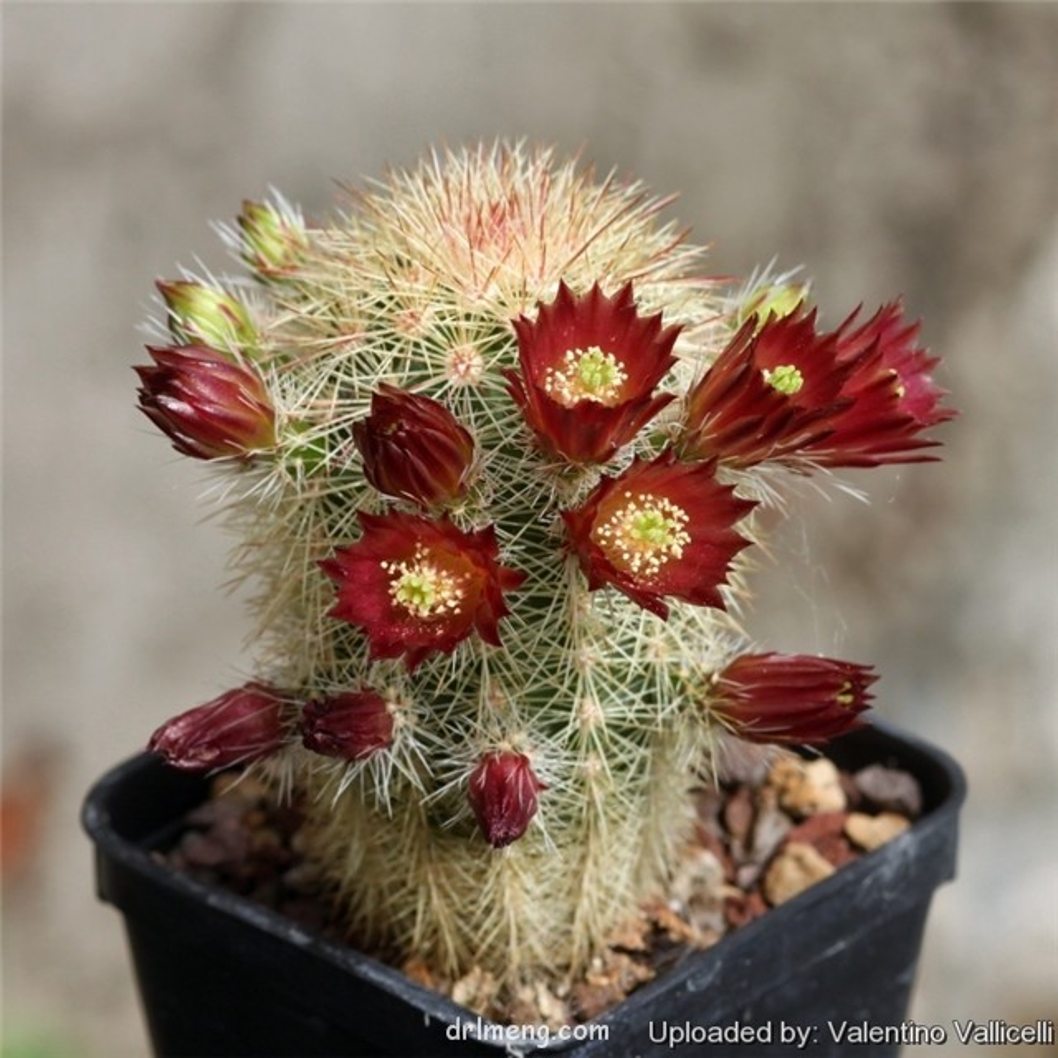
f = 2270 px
> How far off is the pebble at <809, 786> from whoever took this picture? A rough figure will do.
about 12 inches
> What's the range from the camera to point <453, 723>? A rough figure will do.
about 10 inches
> From where this photo was taken, how far away is the cactus plant at <508, 533>? A rough figure will do.
about 10 inches
> Which of point <939, 139> or point <590, 371> is the shorter distance from the camera?
point <590, 371>
> Quick one: depth of the open red flower at <420, 586>? A rough figure will do.
about 9 inches
> What's the straight distance from the pebble at <809, 786> over to the cactus plant at <508, 533>? A rough figure will do.
about 3 inches
> What's the z-distance of point <815, 366> from the camera? A rough figure will do.
about 10 inches
